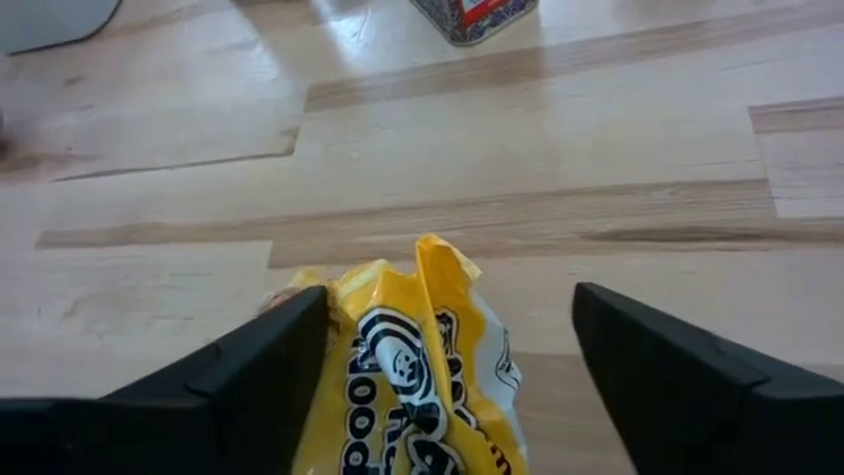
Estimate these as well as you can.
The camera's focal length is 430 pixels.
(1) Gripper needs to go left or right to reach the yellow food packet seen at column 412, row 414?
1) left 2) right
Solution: 1
